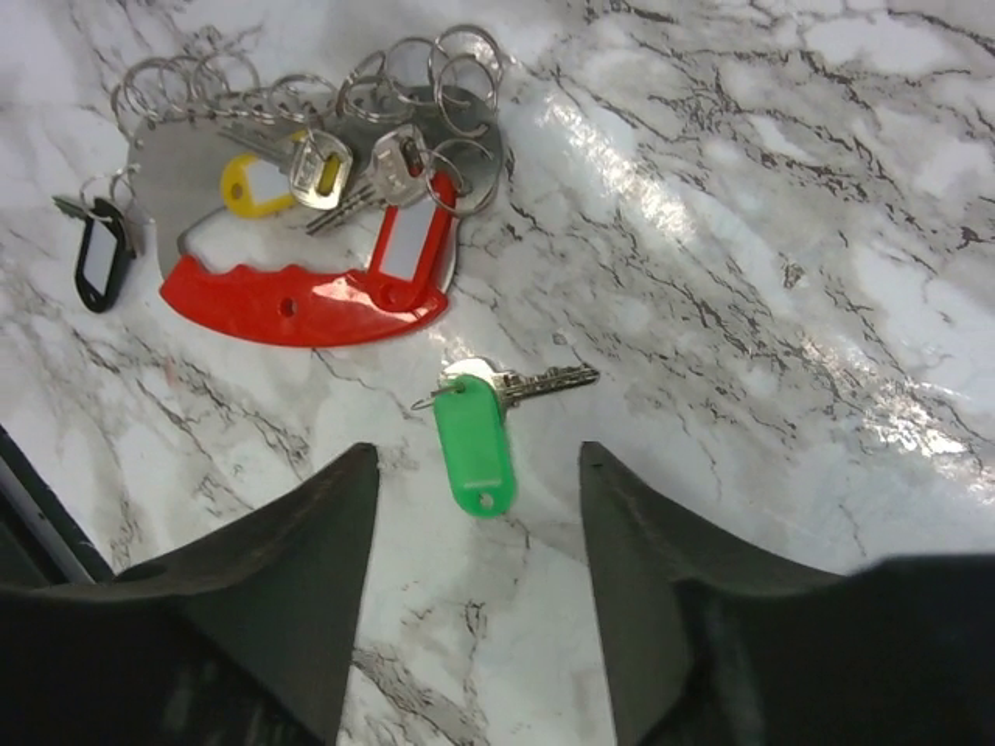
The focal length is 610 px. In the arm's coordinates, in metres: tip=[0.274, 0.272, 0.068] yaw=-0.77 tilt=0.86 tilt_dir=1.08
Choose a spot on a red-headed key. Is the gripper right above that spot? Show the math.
Red-headed key: at (412, 237)
Spot straight below the gripper: (534, 427)
Error right in the picture ≈ -0.039 m
Error up in the picture ≈ 0.063 m
Picture right, in the arm's axes = (cos(yaw), sin(yaw)) = (cos(-0.77), sin(-0.77)) = (0.718, -0.696)
Picture up, in the arm's axes = (-sin(yaw), cos(yaw)) = (0.696, 0.718)
Move = error right × picture right + error up × picture up = -0.039 × (0.718, -0.696) + 0.063 × (0.696, 0.718) = (0.016, 0.072) m
New position = tip + move = (0.274, 0.272) + (0.016, 0.072) = (0.290, 0.344) m
Distance to move = √(0.016² + 0.072²) = 0.074 m
Lined up (within 0.02 m)? 0.074 ≥ 0.02, so no
